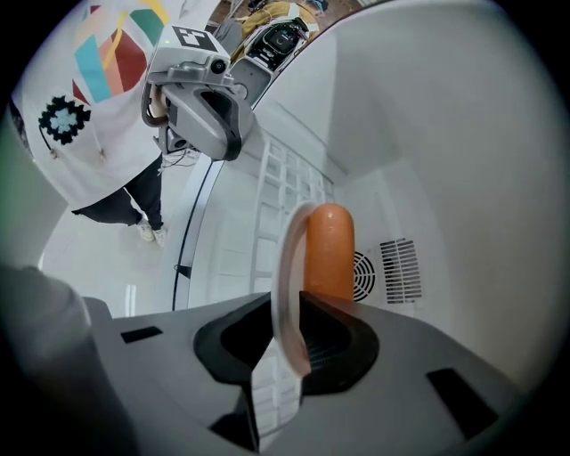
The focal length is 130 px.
Input: Tell me how far into the scene the round fan vent near (363, 276) sits, measured from the camera. Answer in centimeters. Roughly is fine. Answer in JSON.
Output: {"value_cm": 18}
Input: In this image, is point (319, 173) over 39 cm away from the camera? Answer in JSON.
Output: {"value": false}
Input: So how much further back is point (336, 197) than point (198, 126), then? Answer in centimeters. Roughly is fine. Answer in JSON.
Output: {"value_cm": 17}
Input: hey which is further back, point (192, 164) or point (310, 180)
Answer in JSON.
Output: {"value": "point (192, 164)"}
Input: Can you tell me which is farther away, point (384, 185) or point (370, 298)? Answer in JSON.
Output: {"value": "point (384, 185)"}
